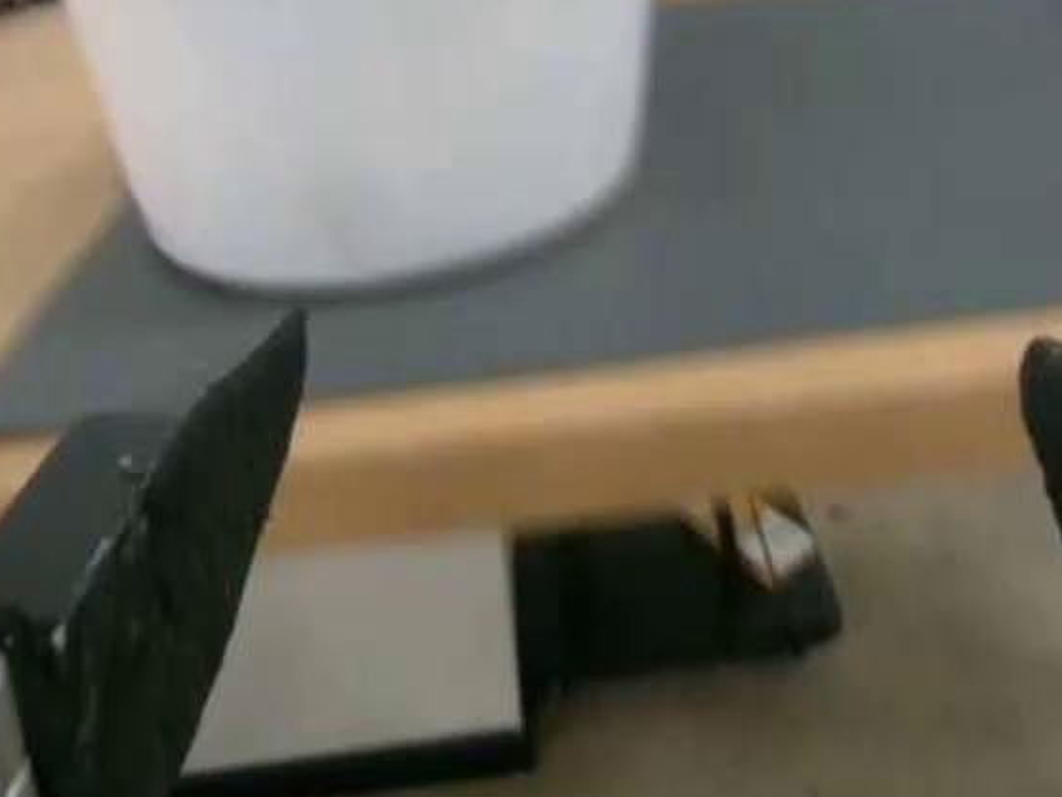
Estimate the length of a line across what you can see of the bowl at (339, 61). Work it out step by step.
Physical size ≈ 18.2 cm
Endpoints: (93, 81), (648, 38)
Size in the image = √((648 − 93)² + (81 − 38)²) = 557 px
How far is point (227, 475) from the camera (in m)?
0.107
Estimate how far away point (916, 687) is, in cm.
126.4
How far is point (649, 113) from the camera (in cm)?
41.1
